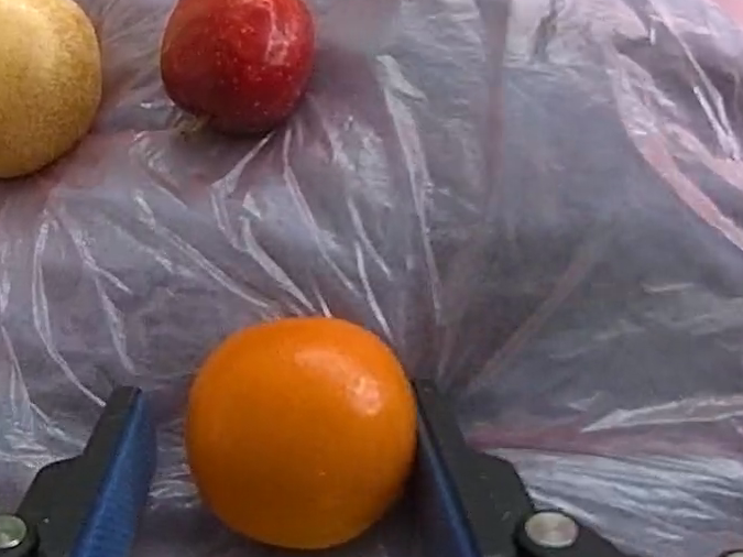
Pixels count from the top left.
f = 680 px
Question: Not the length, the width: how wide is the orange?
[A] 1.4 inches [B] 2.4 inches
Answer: [A] 1.4 inches

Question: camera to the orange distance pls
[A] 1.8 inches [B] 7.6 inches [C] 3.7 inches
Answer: [C] 3.7 inches

